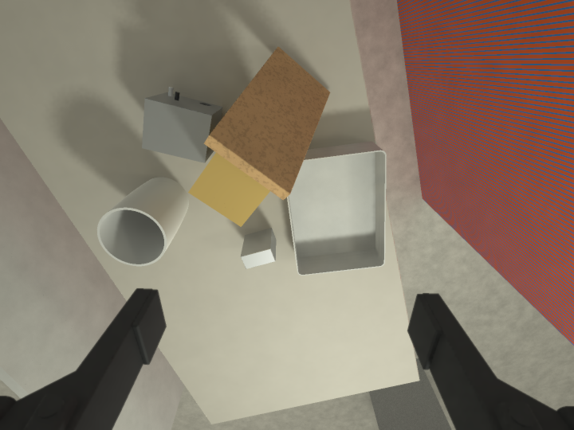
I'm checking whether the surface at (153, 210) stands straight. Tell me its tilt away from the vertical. 0 deg.
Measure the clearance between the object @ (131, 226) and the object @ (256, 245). 105 millimetres.
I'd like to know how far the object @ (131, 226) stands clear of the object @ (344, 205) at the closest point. 165 millimetres.
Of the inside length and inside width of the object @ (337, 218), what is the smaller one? 146 millimetres.
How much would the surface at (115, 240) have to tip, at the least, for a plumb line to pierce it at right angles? 90 deg.
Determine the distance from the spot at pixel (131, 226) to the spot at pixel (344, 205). 346 millimetres.
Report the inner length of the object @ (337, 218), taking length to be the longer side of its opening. 199 millimetres.
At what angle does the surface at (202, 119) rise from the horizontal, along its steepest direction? 0 deg.
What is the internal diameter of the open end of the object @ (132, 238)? 83 millimetres.
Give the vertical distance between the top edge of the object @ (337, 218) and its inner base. 53 millimetres.
